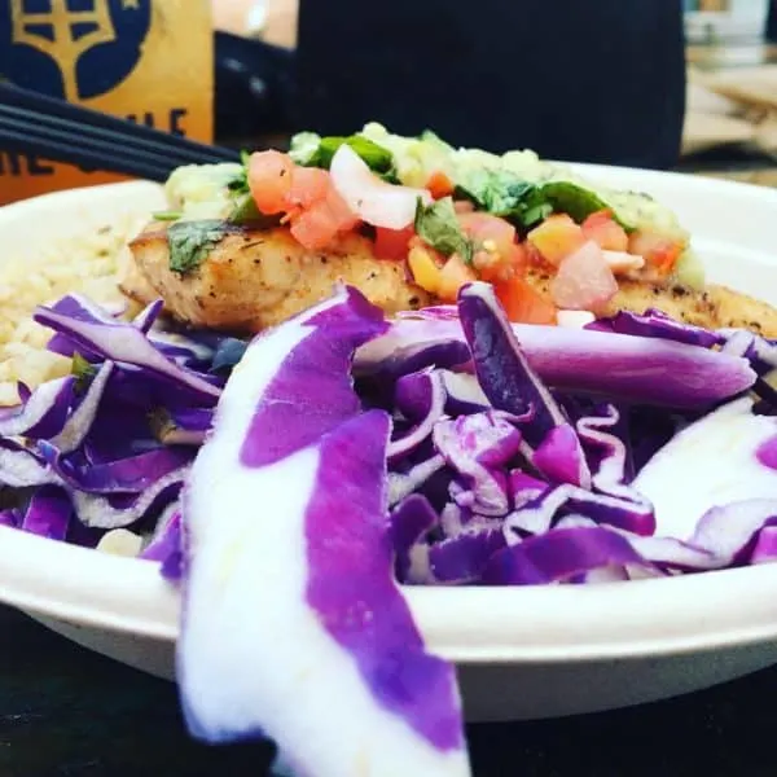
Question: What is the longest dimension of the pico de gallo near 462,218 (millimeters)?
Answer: 105 millimeters

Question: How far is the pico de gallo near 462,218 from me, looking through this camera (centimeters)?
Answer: 33.7 centimeters

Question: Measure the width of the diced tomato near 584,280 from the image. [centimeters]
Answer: 1.2 centimeters

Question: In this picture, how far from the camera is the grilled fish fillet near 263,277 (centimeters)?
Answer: 32.6 centimeters

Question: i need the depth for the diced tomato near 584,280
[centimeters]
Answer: 33.3 centimeters

